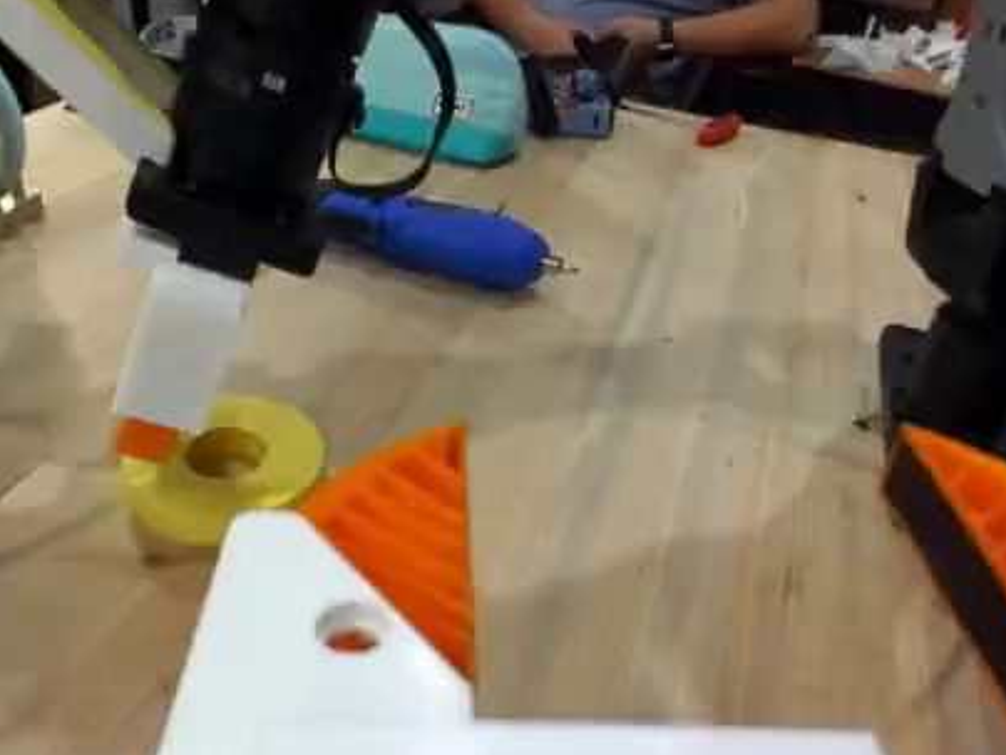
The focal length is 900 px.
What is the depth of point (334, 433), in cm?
45.6
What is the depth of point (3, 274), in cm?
55.8
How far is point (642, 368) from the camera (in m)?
0.531
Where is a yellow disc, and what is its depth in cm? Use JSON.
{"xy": [239, 468], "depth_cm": 42.6}
